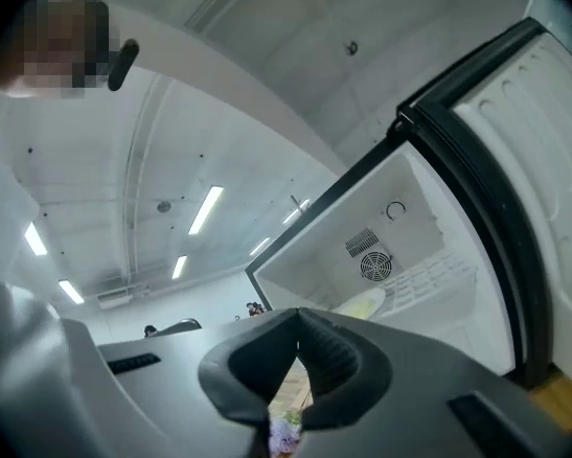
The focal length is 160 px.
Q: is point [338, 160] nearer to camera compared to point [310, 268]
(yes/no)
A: No.
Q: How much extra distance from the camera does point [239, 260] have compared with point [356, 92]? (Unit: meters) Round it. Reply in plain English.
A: Taking point [356, 92] as the reference, point [239, 260] is farther away by 3.4 m.
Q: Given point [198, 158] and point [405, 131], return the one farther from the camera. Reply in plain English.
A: Comparing point [405, 131] and point [198, 158], the more distant object is point [198, 158].
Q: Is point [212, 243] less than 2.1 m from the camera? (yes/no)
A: No.
